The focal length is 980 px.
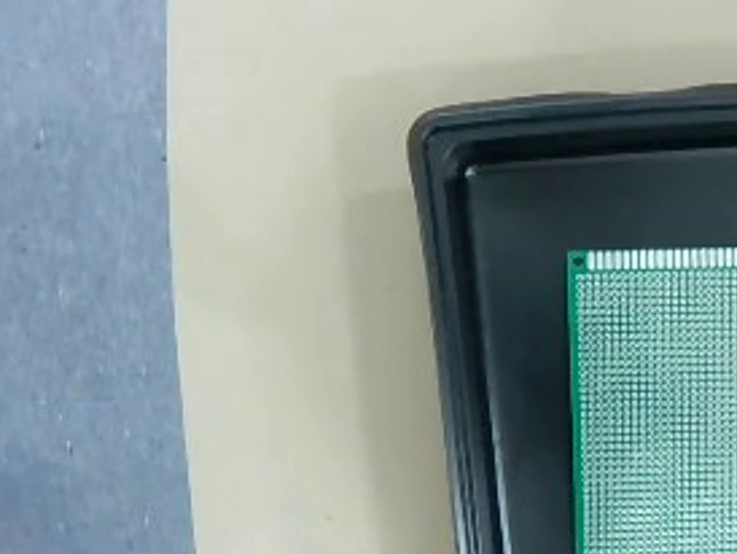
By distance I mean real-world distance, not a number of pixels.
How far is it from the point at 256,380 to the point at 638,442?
11.6cm

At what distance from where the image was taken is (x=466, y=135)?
0.249m

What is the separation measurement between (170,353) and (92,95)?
1.138ft

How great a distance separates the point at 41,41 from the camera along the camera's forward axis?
47.92 inches

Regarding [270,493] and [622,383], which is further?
[270,493]

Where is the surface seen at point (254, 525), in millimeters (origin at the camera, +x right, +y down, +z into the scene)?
(-37, 77, 297)

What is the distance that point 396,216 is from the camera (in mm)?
284

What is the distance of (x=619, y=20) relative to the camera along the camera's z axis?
0.270 metres

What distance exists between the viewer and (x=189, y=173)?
294mm

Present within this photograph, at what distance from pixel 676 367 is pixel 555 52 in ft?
0.322

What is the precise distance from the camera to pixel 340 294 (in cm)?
28.8

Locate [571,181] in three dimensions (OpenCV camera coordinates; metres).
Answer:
(0.057, -0.028, 0.271)

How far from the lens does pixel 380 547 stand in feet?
0.953

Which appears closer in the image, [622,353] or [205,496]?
[622,353]

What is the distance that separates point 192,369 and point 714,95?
0.566 ft

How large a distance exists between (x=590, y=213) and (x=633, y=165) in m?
0.019

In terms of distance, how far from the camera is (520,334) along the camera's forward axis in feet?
0.908

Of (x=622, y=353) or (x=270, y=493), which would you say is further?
(x=270, y=493)

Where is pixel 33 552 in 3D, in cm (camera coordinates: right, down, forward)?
(-47.8, 36.7, 126.7)

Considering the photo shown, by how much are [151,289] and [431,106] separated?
974 millimetres

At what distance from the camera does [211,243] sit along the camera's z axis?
0.964 ft
